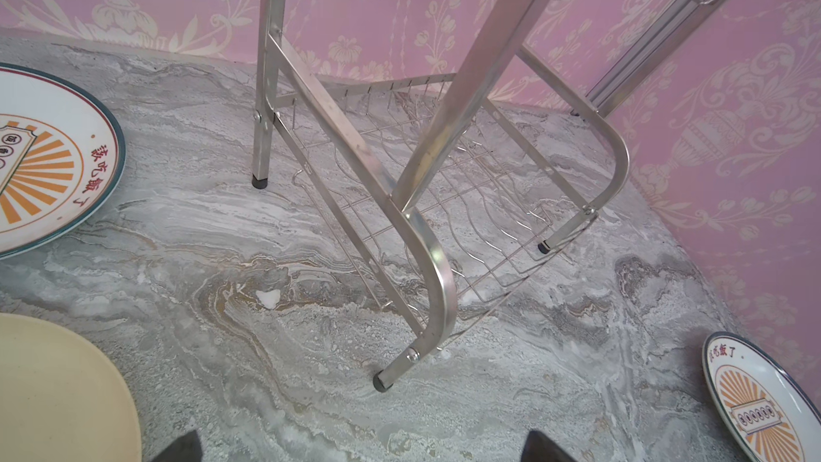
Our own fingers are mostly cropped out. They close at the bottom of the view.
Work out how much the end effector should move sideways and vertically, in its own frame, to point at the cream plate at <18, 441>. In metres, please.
0.206 m to the left, 0.092 m down.
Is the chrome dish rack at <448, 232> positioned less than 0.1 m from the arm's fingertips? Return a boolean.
False
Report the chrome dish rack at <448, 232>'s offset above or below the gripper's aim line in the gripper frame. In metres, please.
0.070 m down.
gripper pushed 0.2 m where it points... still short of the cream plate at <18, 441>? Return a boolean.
False
